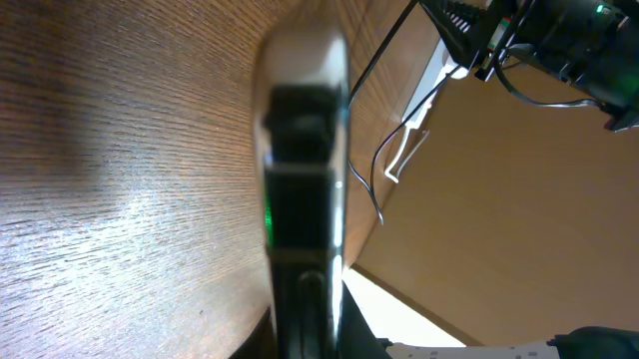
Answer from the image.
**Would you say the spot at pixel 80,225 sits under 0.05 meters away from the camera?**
No.

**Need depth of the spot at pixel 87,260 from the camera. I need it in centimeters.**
12.2

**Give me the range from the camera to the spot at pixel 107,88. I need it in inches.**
3.9

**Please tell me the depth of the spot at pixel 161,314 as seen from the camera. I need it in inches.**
7.2

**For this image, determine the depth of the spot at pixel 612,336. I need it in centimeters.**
33.4

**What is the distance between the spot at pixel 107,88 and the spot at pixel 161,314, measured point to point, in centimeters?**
13.6

